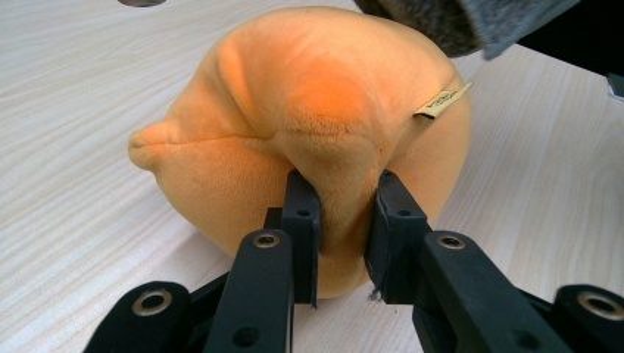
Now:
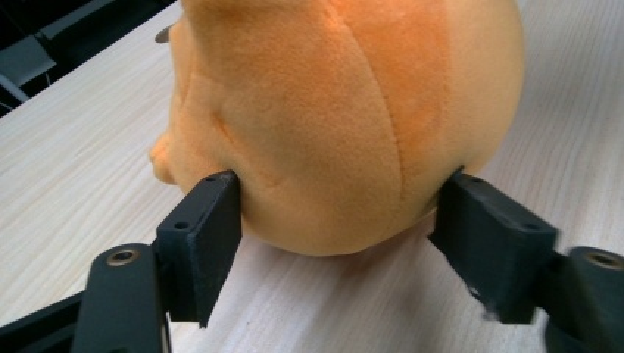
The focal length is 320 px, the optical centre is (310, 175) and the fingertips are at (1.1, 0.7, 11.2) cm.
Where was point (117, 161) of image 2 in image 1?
[53, 120]
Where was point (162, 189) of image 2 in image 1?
[108, 164]
